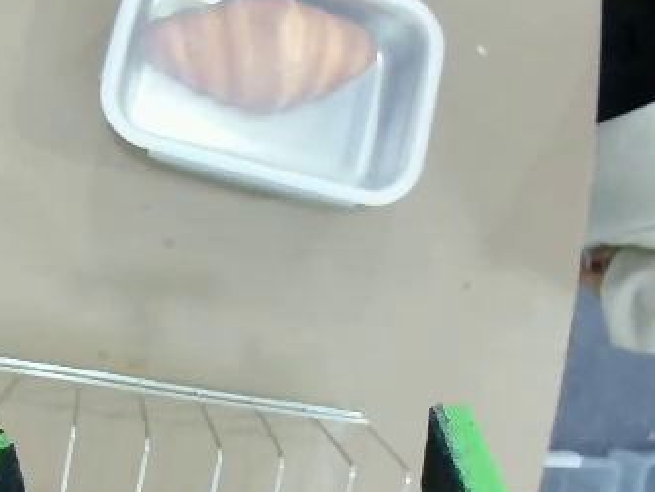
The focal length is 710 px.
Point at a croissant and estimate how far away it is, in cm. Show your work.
Pixel: (259, 53)
Edges: (148, 52), (375, 52)
Apparent span = 375 − 148 = 227 px
True span ≈ 14.3 cm
Depth = focal length × true span / apparent span = 710 × 14.3 / 227 = 44.7 cm
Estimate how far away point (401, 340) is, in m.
0.480
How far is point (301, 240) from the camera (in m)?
0.467
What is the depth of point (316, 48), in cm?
41.1
